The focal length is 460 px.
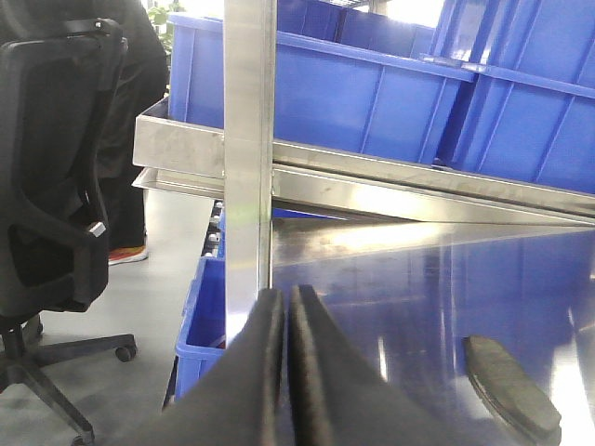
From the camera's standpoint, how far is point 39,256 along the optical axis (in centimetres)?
103.7

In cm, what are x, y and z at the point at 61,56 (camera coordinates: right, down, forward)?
(-43.2, -27.9, 87.9)

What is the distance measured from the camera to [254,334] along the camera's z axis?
93 mm

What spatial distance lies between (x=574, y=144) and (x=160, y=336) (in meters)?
1.405

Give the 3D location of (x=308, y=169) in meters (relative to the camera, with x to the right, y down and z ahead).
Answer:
(0.029, -0.048, 0.674)

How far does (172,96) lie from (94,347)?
1046 millimetres

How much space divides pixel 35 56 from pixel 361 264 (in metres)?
0.684

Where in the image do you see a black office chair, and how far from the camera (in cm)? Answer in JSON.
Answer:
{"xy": [57, 168], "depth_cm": 107.4}

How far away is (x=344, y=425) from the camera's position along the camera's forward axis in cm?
6.3

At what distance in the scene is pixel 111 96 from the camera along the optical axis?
113.3cm

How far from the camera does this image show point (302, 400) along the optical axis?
0.260ft

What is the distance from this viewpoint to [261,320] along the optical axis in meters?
0.099

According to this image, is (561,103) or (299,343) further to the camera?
(561,103)

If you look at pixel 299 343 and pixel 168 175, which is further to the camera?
pixel 168 175

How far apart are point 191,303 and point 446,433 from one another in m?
0.940

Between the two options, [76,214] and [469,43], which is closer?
[469,43]

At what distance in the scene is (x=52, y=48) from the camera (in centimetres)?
85.0

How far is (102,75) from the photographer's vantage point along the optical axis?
112.4 cm
